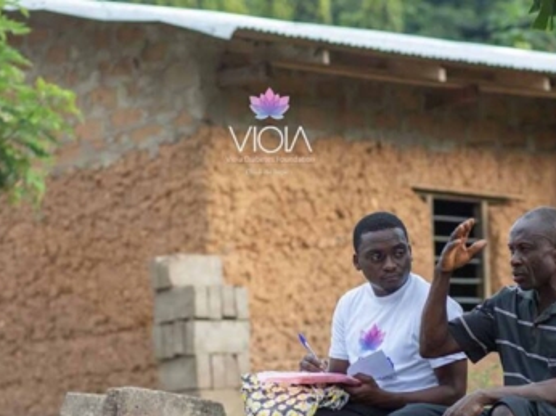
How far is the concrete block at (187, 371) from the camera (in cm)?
1037.5
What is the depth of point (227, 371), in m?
10.44
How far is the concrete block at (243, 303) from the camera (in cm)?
1051.6
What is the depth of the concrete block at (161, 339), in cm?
1057.0
